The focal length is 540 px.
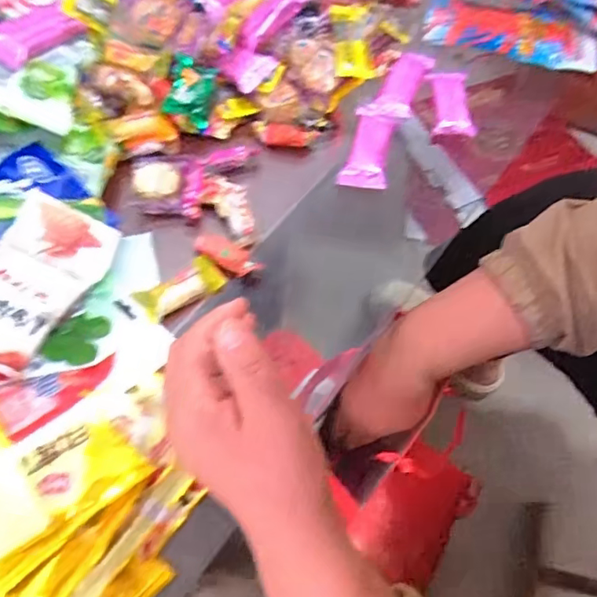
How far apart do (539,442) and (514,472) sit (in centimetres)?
6.7

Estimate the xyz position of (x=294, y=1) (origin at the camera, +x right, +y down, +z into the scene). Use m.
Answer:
(-0.004, -0.299, 0.543)

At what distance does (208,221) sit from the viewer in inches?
19.42

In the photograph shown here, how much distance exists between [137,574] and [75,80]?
412mm

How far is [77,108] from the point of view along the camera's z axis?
49.5 centimetres

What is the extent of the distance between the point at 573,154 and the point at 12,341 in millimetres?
1119

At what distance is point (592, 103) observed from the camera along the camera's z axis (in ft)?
3.439

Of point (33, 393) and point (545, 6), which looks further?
point (545, 6)

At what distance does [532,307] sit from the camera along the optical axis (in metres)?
0.411

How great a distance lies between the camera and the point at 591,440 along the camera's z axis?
2.908 ft

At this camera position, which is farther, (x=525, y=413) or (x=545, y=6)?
(x=525, y=413)

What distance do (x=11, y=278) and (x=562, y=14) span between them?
658 millimetres

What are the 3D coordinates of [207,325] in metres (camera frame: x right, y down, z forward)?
(-0.051, 0.015, 0.302)

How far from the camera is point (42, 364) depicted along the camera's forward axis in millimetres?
388

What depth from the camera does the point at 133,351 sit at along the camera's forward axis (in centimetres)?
41.8

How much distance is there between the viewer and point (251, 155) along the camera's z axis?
52.3cm

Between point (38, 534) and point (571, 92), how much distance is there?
3.591 feet

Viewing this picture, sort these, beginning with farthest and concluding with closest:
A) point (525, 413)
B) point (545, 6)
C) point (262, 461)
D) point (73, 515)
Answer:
point (525, 413) > point (545, 6) > point (73, 515) > point (262, 461)

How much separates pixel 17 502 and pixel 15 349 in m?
0.104

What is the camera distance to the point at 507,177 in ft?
3.650

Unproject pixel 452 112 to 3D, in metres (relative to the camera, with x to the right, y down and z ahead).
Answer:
(0.161, -0.195, 0.567)

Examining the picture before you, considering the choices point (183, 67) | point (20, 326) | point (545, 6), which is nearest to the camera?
point (20, 326)

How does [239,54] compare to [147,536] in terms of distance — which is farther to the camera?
[239,54]
